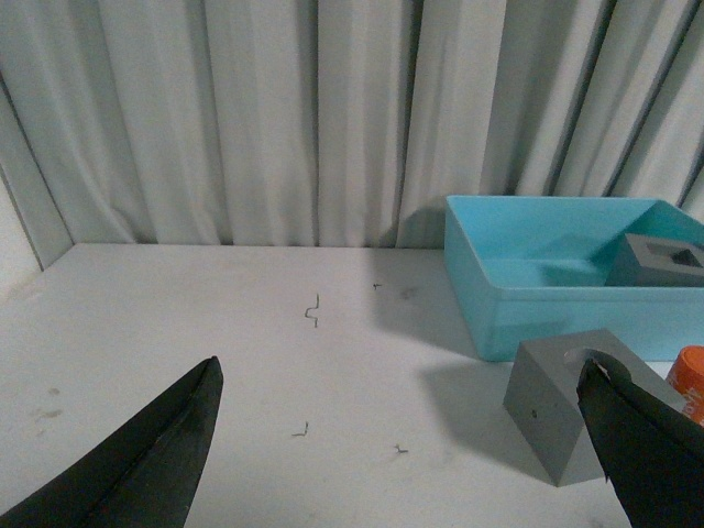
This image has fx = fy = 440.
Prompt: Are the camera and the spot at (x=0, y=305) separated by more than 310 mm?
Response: yes

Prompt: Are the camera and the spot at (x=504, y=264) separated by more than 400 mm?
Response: yes

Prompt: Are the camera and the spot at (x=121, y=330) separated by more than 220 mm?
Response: yes

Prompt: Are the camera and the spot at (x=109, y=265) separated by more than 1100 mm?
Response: no

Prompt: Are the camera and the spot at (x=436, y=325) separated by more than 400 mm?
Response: yes

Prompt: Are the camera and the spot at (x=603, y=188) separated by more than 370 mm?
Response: yes

